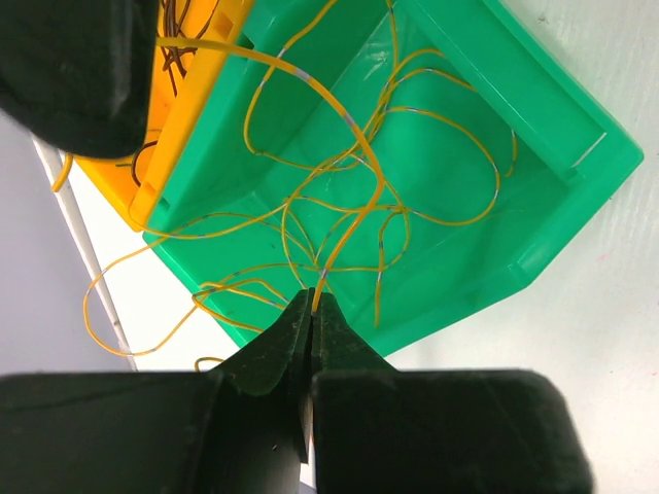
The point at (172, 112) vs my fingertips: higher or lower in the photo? higher
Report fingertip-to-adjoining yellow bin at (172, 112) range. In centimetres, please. 9.3 cm
